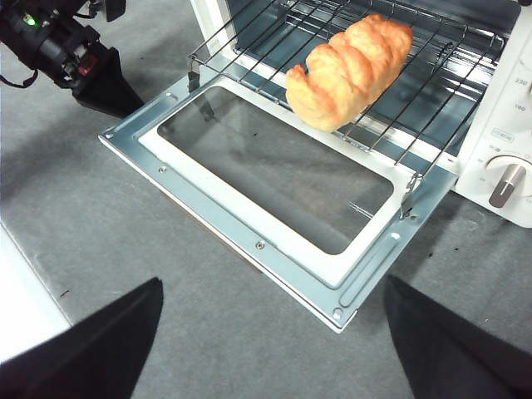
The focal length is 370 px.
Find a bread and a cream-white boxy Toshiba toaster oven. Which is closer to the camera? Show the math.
Bread: at (353, 66), depth ~ 26.8 cm
Cream-white boxy Toshiba toaster oven: at (320, 208), depth ~ 35.9 cm
Compare the depths: 26.8 < 35.9
Closer to the camera: bread
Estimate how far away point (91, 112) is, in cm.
47.3
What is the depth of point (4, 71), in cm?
54.7
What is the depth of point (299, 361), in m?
0.295
